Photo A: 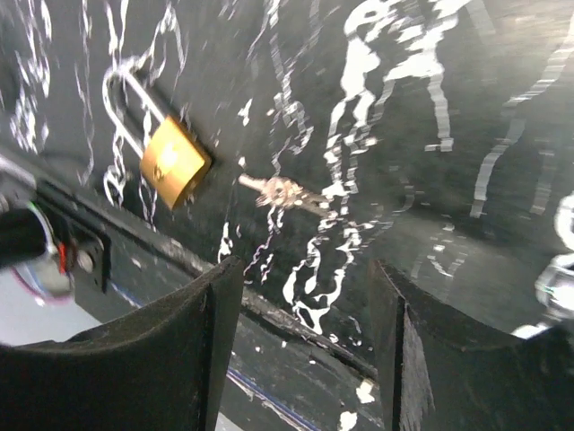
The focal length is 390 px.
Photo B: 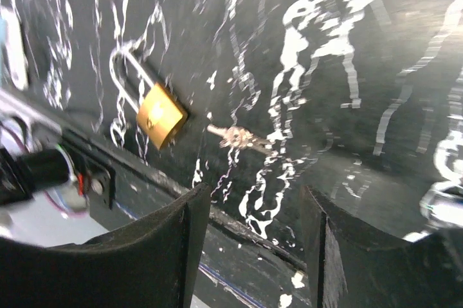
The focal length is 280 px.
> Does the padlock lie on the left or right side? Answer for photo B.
left
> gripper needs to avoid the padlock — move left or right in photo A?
right
